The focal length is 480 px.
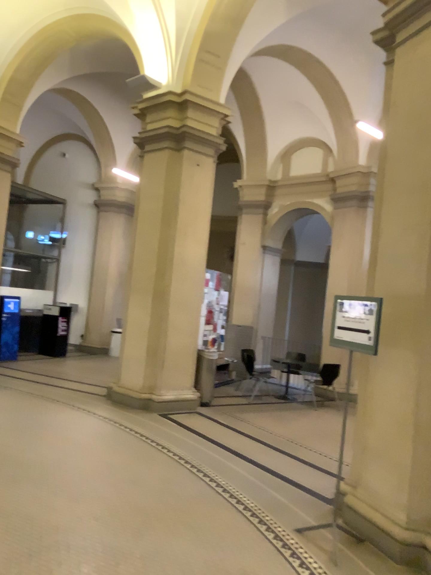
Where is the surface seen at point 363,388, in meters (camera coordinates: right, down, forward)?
(1.26, 0.88, 4.07)

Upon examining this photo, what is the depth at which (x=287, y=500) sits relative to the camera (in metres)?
4.08

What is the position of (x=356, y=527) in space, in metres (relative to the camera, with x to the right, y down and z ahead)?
(1.06, 1.83, 3.60)

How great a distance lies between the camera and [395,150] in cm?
382

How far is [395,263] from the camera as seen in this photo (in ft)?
12.3

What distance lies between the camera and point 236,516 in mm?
3713

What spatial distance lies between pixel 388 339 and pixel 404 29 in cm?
250

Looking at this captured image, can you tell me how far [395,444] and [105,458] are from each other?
2.71 metres

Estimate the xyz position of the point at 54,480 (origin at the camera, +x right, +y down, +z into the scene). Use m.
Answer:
(-1.37, 1.64, 4.01)

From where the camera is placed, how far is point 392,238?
12.5 ft

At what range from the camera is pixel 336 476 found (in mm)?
4680

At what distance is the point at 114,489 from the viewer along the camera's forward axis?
3.96 metres

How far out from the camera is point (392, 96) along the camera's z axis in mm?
3838

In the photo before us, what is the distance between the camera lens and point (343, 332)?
3477mm

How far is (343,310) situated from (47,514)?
260 cm
